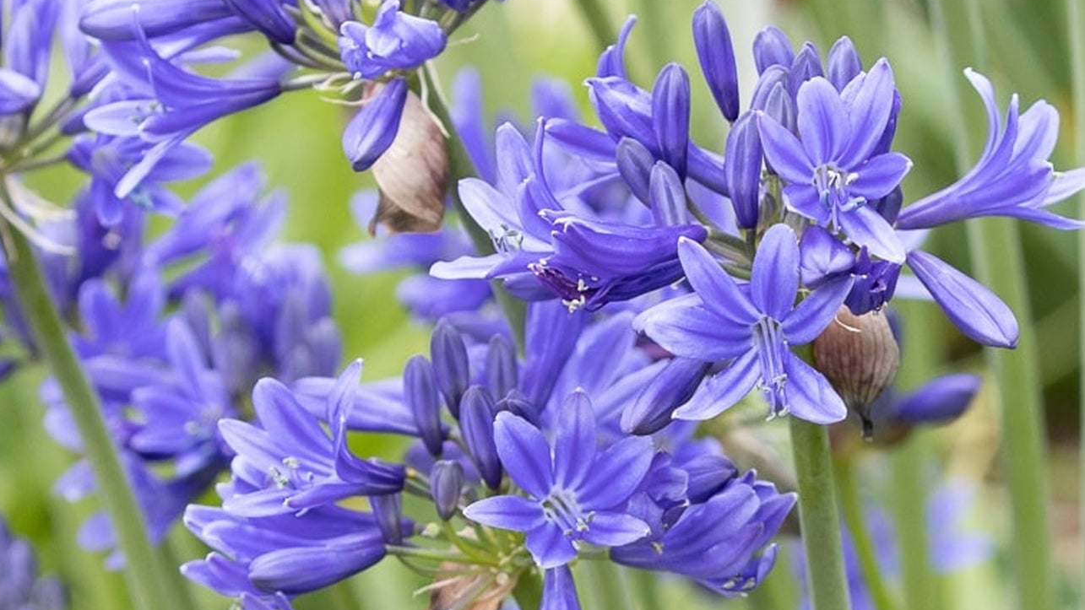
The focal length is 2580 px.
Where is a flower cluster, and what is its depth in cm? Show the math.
Location: (470, 499)
Opposite edges: (192, 568), (719, 450)
Span in the image = sqrt((719 - 192)^2 + (568 - 450)^2) = 540 px
Real span ≈ 13.4 cm
Depth = focal length * real span / span in the image = 2580 * 13.4 / 540 = 64.0 cm
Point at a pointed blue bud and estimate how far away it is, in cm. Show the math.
Location: (745, 170)
Opposite edges: (745, 115), (745, 228)
Span in the image = 228 - 115 = 113 px
Real span ≈ 2.6 cm
Depth = focal length * real span / span in the image = 2580 * 2.6 / 113 = 59.4 cm
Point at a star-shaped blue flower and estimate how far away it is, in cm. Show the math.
Location: (751, 330)
Opposite edges: (680, 257), (846, 408)
Span in the image = sqrt((846 - 680)^2 + (408 - 257)^2) = 224 px
Real span ≈ 5.1 cm
Depth = focal length * real span / span in the image = 2580 * 5.1 / 224 = 58.7 cm
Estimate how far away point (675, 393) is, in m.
0.604
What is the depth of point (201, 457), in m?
0.742
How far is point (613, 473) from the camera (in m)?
0.611
